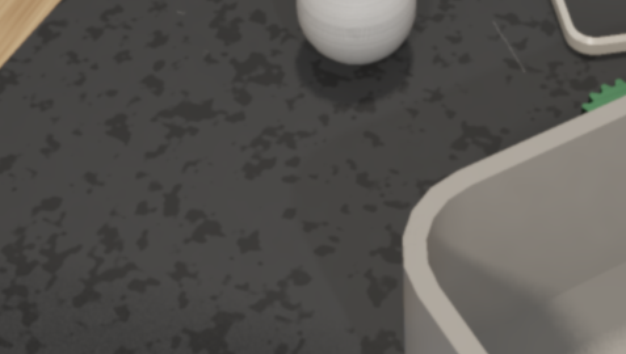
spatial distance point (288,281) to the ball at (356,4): 0.099 m
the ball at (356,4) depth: 0.457 m
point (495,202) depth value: 0.360 m
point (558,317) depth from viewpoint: 0.409 m
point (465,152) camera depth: 0.459 m
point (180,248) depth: 0.440 m
